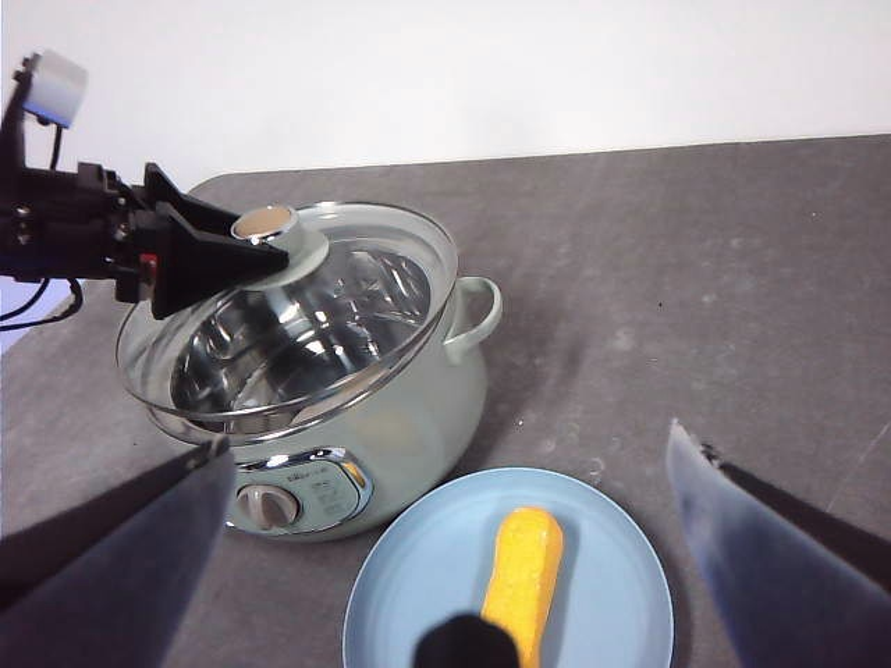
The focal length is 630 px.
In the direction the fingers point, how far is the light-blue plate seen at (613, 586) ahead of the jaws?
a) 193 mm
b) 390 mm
a)
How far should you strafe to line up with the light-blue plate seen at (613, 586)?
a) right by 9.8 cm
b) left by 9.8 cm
a)
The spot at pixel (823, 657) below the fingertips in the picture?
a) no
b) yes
b)
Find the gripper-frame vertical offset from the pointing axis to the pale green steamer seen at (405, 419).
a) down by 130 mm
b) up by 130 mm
a)
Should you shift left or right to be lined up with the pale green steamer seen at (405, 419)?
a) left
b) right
a)
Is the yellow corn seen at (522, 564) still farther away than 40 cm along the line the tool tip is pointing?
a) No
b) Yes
a)
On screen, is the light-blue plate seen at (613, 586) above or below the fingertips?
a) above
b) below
b)
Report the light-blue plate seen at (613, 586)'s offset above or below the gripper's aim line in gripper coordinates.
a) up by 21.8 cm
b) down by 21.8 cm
b)
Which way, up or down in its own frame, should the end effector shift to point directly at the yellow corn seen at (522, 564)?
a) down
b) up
a)
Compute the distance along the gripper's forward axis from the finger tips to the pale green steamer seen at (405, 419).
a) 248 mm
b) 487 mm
a)
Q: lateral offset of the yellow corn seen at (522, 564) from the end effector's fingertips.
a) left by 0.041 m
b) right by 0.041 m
b)
